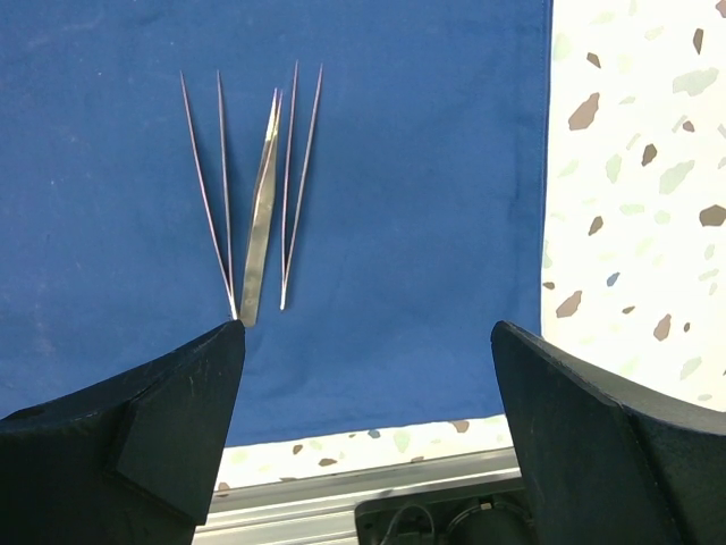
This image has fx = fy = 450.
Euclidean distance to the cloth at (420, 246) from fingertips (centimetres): 11.5
